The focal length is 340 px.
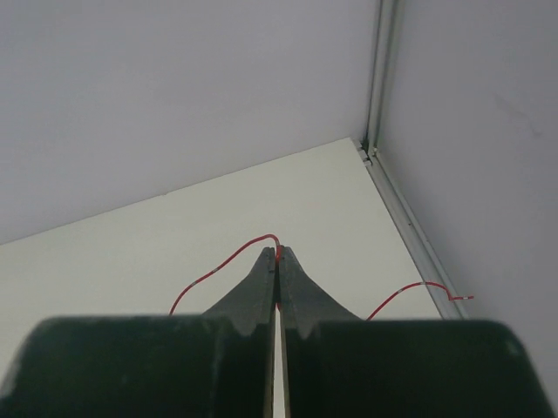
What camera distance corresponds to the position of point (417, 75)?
48.8 cm

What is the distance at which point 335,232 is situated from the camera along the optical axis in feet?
2.005

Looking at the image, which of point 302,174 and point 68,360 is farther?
point 302,174

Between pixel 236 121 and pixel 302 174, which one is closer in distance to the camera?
pixel 236 121

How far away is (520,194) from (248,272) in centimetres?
41.2

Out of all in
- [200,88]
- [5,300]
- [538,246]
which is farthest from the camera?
[5,300]

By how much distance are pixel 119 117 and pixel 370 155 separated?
48.0 centimetres

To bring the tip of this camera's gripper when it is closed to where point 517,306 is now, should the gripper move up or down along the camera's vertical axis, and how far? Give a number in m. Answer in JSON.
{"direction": "down", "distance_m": 0.097}

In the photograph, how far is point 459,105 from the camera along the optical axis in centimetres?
41.4

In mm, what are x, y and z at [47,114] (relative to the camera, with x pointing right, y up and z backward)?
(-340, 145, -493)

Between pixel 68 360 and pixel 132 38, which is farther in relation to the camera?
pixel 132 38

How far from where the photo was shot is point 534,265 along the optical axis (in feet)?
1.208

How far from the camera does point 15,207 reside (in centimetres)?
62.6

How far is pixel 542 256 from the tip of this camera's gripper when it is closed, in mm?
343

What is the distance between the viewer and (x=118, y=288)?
61.7 centimetres

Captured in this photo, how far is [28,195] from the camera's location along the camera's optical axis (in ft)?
2.003

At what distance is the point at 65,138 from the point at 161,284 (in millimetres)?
287

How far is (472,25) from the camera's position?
35.3 cm

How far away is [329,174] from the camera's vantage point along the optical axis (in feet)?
2.211

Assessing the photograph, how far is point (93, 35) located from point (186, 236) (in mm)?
356

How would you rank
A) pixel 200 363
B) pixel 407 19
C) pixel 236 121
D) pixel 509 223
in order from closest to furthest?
pixel 200 363, pixel 509 223, pixel 407 19, pixel 236 121

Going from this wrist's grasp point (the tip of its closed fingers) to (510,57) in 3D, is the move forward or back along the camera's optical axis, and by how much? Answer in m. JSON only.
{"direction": "forward", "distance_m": 0.169}

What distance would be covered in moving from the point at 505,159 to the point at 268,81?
1.165ft

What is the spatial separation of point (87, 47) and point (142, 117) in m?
0.127

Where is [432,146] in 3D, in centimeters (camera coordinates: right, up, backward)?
(22.8, 10.0, -50.5)

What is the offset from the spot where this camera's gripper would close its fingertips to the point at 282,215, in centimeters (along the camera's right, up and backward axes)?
(0.7, 1.4, -49.5)

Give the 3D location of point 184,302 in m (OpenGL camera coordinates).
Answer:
(-0.165, -0.154, -0.587)
